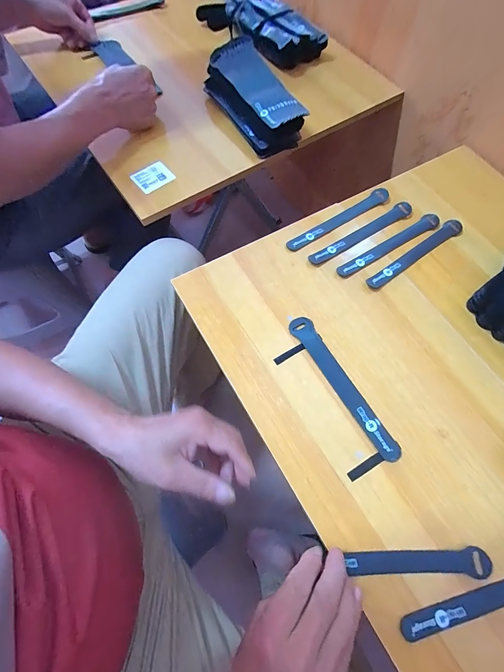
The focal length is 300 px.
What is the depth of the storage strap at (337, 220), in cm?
47.1
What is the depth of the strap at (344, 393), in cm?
37.3
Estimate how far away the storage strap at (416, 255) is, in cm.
45.5
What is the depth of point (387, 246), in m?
0.46
